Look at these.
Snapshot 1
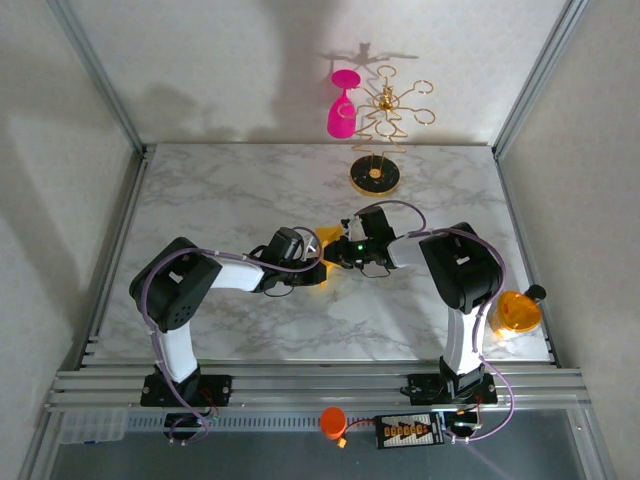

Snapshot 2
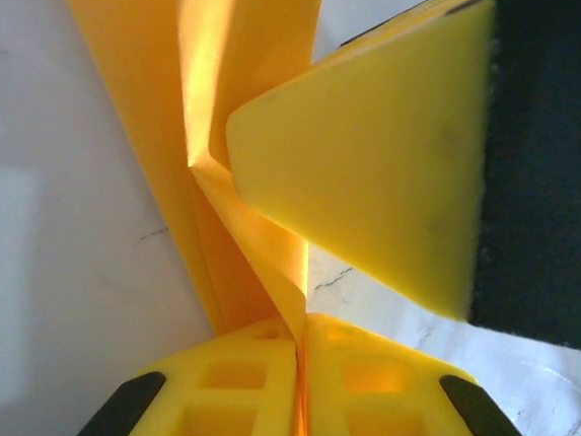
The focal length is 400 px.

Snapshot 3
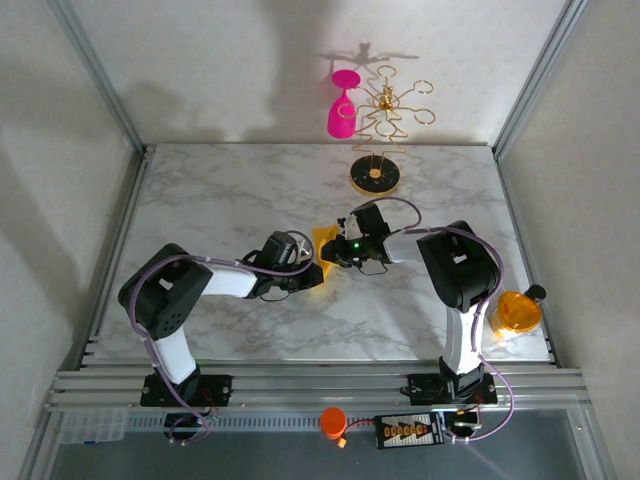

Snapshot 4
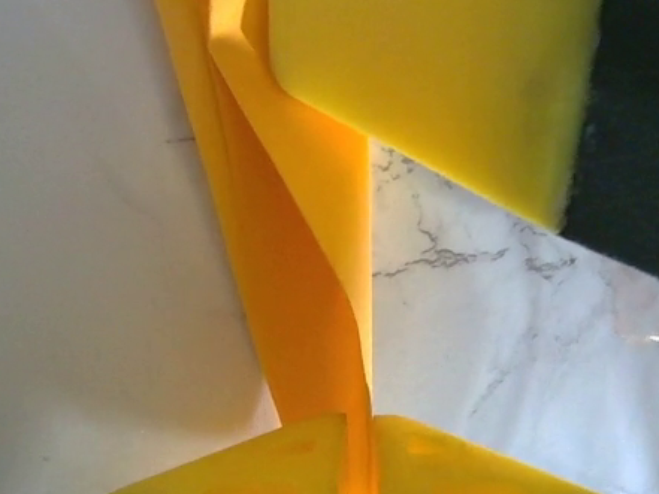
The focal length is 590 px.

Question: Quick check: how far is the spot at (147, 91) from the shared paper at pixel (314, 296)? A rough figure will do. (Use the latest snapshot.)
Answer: Close to 37mm.

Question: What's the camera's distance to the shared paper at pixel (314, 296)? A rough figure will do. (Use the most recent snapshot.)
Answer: 89mm.

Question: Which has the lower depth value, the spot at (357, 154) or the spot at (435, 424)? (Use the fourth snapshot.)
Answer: It's the spot at (357, 154).

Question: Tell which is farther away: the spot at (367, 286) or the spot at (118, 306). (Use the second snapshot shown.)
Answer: The spot at (367, 286) is further away.

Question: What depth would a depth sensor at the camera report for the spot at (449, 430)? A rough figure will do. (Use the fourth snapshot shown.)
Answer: Roughly 132mm from the viewpoint.

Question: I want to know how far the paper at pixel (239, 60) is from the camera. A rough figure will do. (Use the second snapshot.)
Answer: Depth: 75mm.

